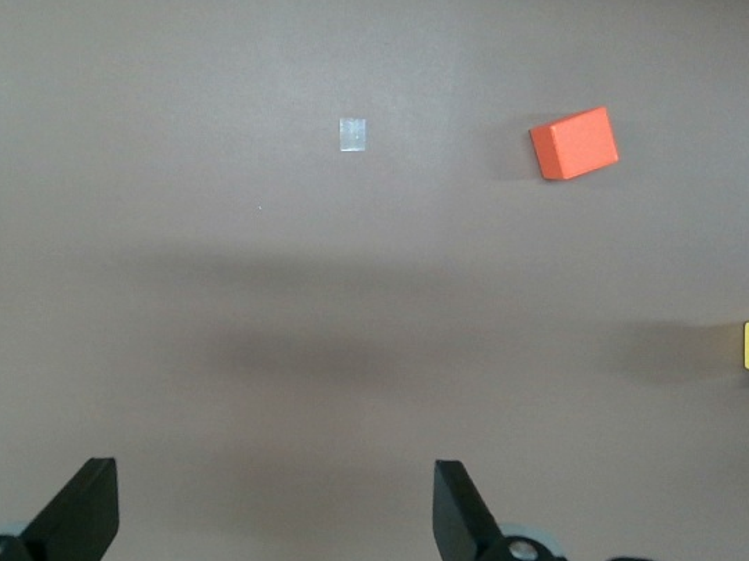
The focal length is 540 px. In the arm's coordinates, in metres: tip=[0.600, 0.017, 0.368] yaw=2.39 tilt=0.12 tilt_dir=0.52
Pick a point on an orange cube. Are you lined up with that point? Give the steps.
Orange cube: pixel (576, 144)
Where the gripper would land: (313, 255)
Error right in the picture ≈ 0.231 m
Error up in the picture ≈ 0.100 m
Picture right, in the arm's axes = (cos(yaw), sin(yaw)) = (cos(2.39), sin(2.39)) = (-0.731, 0.683)
Picture up, in the arm's axes = (-sin(yaw), cos(yaw)) = (-0.683, -0.731)
Move = error right · picture right + error up · picture up = 0.231 · (-0.731, 0.683) + 0.100 · (-0.683, -0.731) = (-0.237, 0.085) m
Target = tip + move = (0.600, 0.017) + (-0.237, 0.085) = (0.363, 0.102) m
Distance to move = √((-0.237)² + 0.085²) = 0.252 m
Lined up (within 0.02 m)? 0.252 ≥ 0.02, so no
